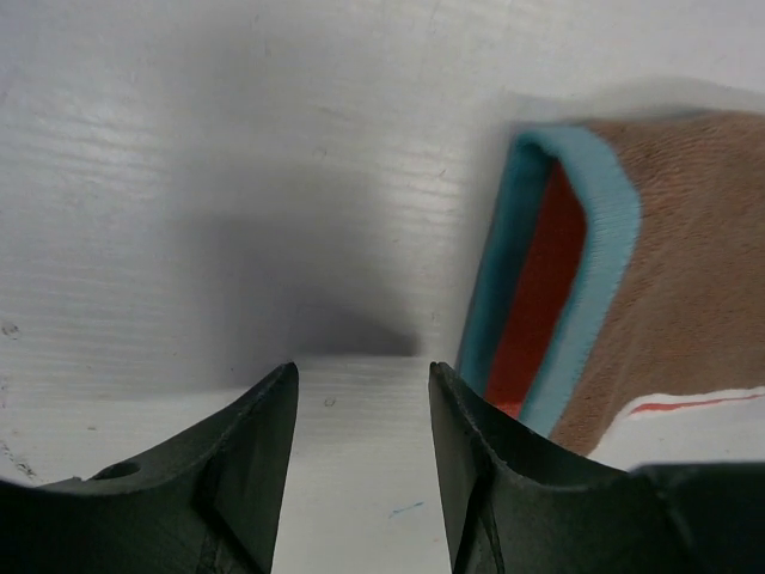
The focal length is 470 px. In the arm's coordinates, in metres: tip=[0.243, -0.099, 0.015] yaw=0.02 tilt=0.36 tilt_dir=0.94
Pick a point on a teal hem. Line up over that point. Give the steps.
Teal hem: pixel (610, 200)
Spot straight below the gripper: (360, 354)
Error right in the image ~ 0.052 m
Error up in the image ~ 0.062 m
Image right, in the arm's axes = (cos(yaw), sin(yaw)) = (cos(0.02), sin(0.02)) = (1.000, 0.020)
Image up, in the arm's axes = (-sin(yaw), cos(yaw)) = (-0.020, 1.000)
Move = error right * image right + error up * image up = 0.052 * (1.000, 0.020) + 0.062 * (-0.020, 1.000) = (0.051, 0.063) m
Goal = tip + move = (0.243, -0.099) + (0.051, 0.063) = (0.294, -0.036) m
Length of the move = sqrt(0.051**2 + 0.063**2) = 0.081 m
Lined up before the move (within 0.02 m)? 0.081 >= 0.02, so no
